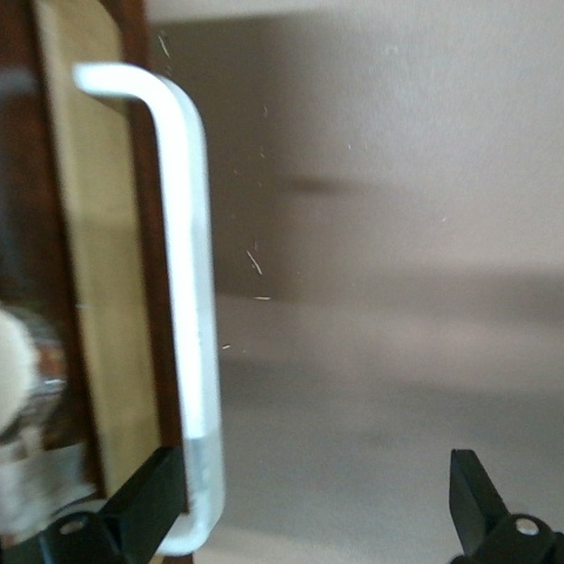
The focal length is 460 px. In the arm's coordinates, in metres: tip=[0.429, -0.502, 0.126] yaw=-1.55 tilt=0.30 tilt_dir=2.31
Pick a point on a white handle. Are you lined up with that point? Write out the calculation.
White handle: at (180, 132)
Where the gripper would land: (379, 324)
Error right in the image ≈ -0.037 m
Error up in the image ≈ 0.113 m
Image right, in the arm's axes = (cos(yaw), sin(yaw)) = (cos(-1.55), sin(-1.55)) = (0.021, -1.000)
Image up, in the arm's axes = (-sin(yaw), cos(yaw)) = (1.000, 0.021)
Move = error right * image right + error up * image up = -0.037 * (0.021, -1.000) + 0.113 * (1.000, 0.021) = (0.112, 0.039) m
New position = tip + move = (0.429, -0.502) + (0.112, 0.039) = (0.541, -0.463) m
Distance to move = sqrt(0.112^2 + 0.039^2) = 0.119 m
Lined up (within 0.02 m)? 0.119 >= 0.02, so no
